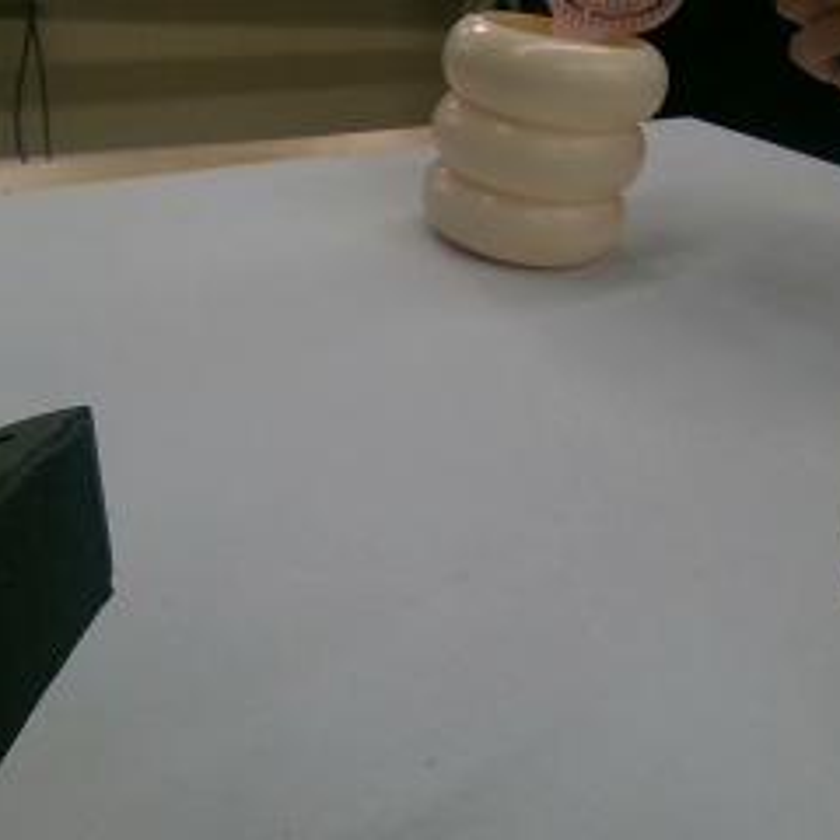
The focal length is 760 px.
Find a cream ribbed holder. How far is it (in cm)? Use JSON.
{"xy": [544, 110], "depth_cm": 32.3}
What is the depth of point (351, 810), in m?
0.15
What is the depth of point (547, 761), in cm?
15.9
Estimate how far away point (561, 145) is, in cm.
33.1
